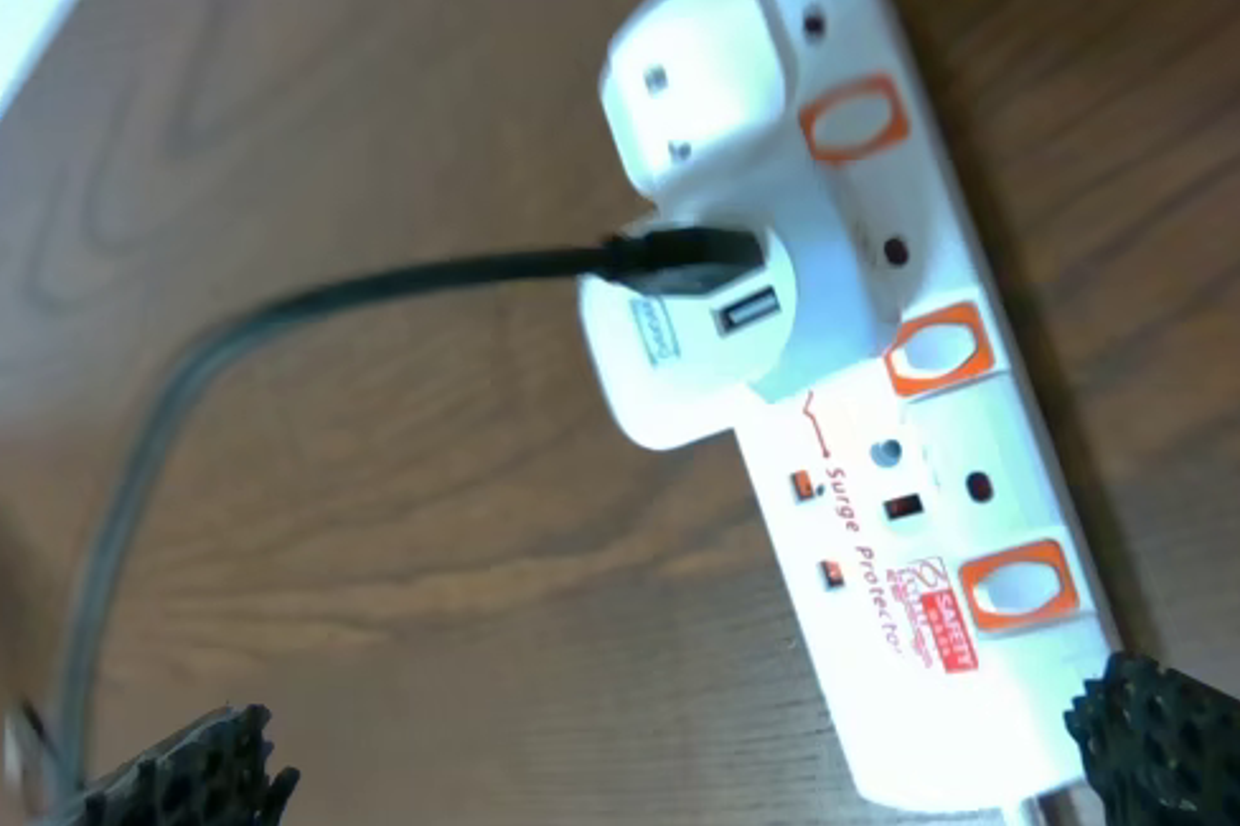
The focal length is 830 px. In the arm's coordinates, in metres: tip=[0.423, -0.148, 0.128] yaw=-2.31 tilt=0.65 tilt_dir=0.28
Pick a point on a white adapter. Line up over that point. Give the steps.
White adapter: pixel (842, 357)
Going straight down, the gripper lands at: (915, 562)
Error right in the image ≈ -0.008 m
Error up in the image ≈ 0.046 m
Image right, in the arm's axes = (cos(yaw), sin(yaw)) = (cos(-2.31), sin(-2.31)) = (-0.674, -0.739)
Image up, in the arm's axes = (-sin(yaw), cos(yaw)) = (0.739, -0.674)
Move = error right × image right + error up × image up = -0.008 × (-0.674, -0.739) + 0.046 × (0.739, -0.674) = (0.039, -0.025) m
Goal = tip + move = (0.423, -0.148) + (0.039, -0.025) = (0.462, -0.173) m
Distance to move = √(0.039² + (-0.025)²) = 0.046 m
Lined up before moving (within 0.02 m)? 0.046 ≥ 0.02, so no
